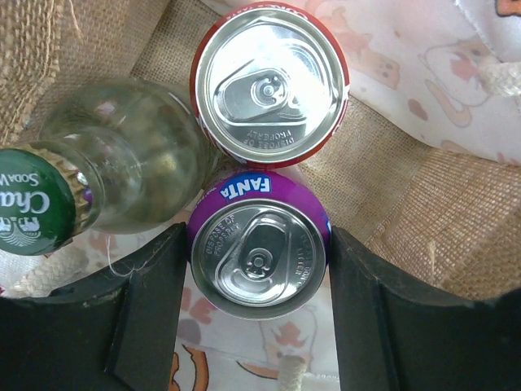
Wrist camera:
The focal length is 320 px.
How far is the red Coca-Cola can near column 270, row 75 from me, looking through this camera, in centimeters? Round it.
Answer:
I'd estimate 11 centimeters.
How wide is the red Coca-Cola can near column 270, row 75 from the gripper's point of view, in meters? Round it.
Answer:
I'd estimate 0.06 meters.
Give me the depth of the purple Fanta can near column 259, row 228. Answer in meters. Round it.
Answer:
Roughly 0.12 meters from the viewpoint.
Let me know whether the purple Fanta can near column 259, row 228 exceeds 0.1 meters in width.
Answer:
no
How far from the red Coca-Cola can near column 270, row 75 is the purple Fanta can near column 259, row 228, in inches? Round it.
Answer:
They're about 2 inches apart.
